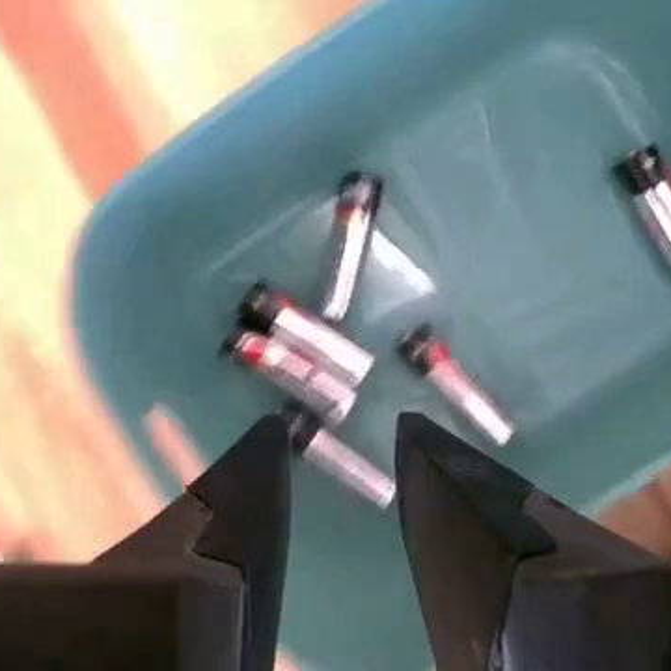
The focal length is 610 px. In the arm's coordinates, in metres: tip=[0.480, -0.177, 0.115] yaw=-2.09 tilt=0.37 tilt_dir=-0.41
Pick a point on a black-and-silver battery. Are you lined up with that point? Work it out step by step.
Black-and-silver battery: pixel (424, 351)
Where the gripper would land: (324, 399)
Offset right in the image ≈ 0.034 m
Offset up in the image ≈ 0.017 m
Image right, in the arm's axes = (cos(yaw), sin(yaw)) = (cos(-2.09), sin(-2.09)) = (-0.496, -0.868)
Image up, in the arm's axes = (-sin(yaw), cos(yaw)) = (0.868, -0.496)
Move = offset right × image right + offset up × image up = 0.034 × (-0.496, -0.868) + 0.017 × (0.868, -0.496) = (-0.002, -0.038) m
Target = tip + move = (0.480, -0.177) + (-0.002, -0.038) = (0.478, -0.215) m
Length of the move = √((-0.002)² + (-0.038)²) = 0.038 m
Lined up (within 0.02 m)? 0.038 ≥ 0.02, so no
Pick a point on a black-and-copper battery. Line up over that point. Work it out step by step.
Black-and-copper battery: pixel (269, 356)
Where the gripper would land: (324, 399)
Offset right in the image ≈ -0.019 m
Offset up in the image ≈ 0.016 m
Image right, in the arm's axes = (cos(yaw), sin(yaw)) = (cos(-2.09), sin(-2.09)) = (-0.496, -0.868)
Image up, in the arm's axes = (-sin(yaw), cos(yaw)) = (0.868, -0.496)
Move = offset right × image right + offset up × image up = -0.019 × (-0.496, -0.868) + 0.016 × (0.868, -0.496) = (0.023, 0.009) m
Target = tip + move = (0.480, -0.177) + (0.023, 0.009) = (0.503, -0.168) m
Length of the move = √(0.023² + 0.009²) = 0.025 m
Lined up before moving (within 0.02 m)? 0.025 ≥ 0.02, so no
